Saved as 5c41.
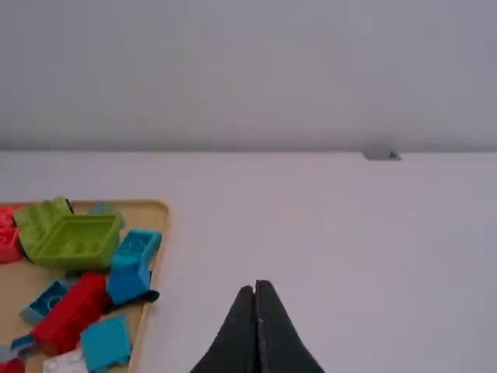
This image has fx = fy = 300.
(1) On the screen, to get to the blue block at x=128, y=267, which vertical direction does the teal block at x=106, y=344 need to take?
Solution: up
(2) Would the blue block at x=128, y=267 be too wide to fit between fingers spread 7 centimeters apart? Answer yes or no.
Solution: No
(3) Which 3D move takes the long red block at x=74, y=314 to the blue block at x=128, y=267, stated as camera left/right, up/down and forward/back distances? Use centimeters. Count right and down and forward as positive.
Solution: [+2.6, -2.8, +4.6]
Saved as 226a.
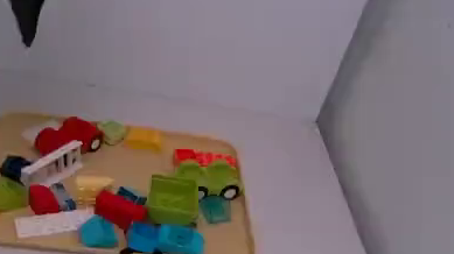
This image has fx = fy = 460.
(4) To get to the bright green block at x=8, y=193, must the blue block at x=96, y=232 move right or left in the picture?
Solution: left
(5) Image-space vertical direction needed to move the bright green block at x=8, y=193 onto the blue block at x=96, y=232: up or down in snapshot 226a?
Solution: down
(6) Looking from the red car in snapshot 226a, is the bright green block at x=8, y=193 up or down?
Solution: down
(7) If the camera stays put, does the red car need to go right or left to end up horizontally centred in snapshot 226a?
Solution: right
